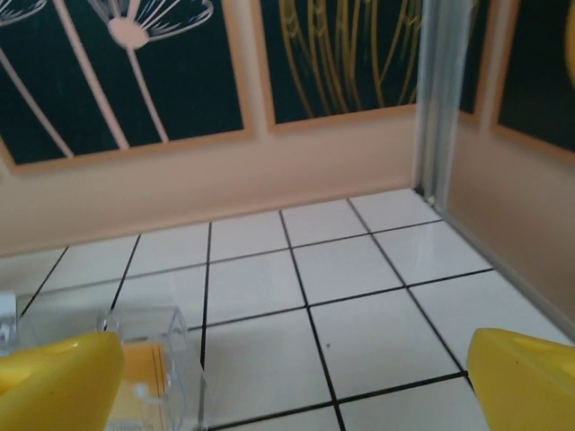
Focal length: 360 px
Depth order question: does the spot at pixel column 425, row 372 come after the spot at pixel column 435, row 142 going away from the camera? Return a boolean.
Answer:
false
What is the true 3D distance from the spot at pixel column 48, row 312 to the spot at pixel column 391, row 33?
Answer:
approximately 52.8 cm
Let me know the depth of the spot at pixel column 125, row 214.
Answer:
approximately 51.7 cm
Camera-to-spot at pixel column 48, row 312 range?
Answer:
approximately 37.7 cm
Which of the spot at pixel column 126, row 226 and the spot at pixel column 518, row 328 is the camera farther from?
Answer:
the spot at pixel column 126, row 226
